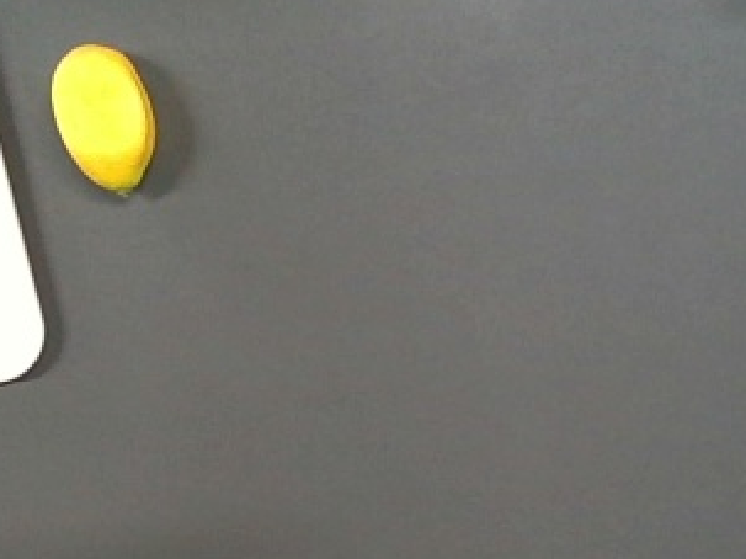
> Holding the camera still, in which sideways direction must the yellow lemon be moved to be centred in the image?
right
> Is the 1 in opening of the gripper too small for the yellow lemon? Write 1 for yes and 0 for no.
1
